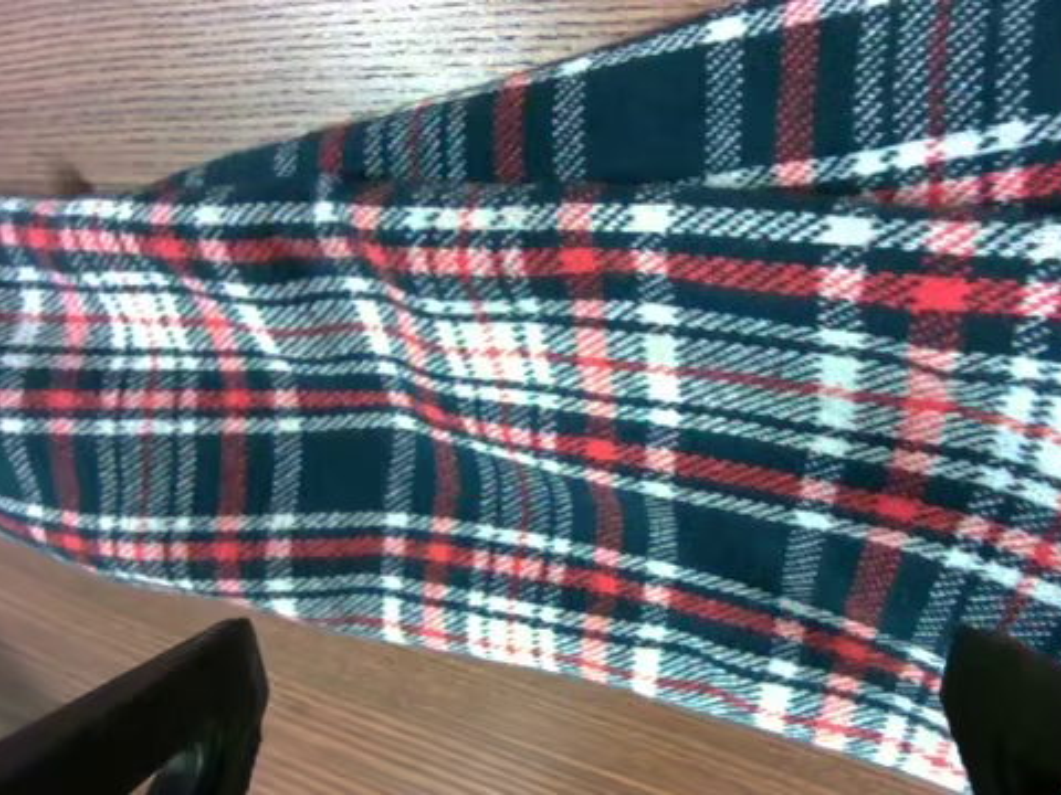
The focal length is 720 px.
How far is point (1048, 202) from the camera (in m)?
0.089
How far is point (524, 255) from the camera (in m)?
0.111
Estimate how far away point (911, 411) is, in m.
0.099
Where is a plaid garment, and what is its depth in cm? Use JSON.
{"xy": [474, 385], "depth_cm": 13.6}
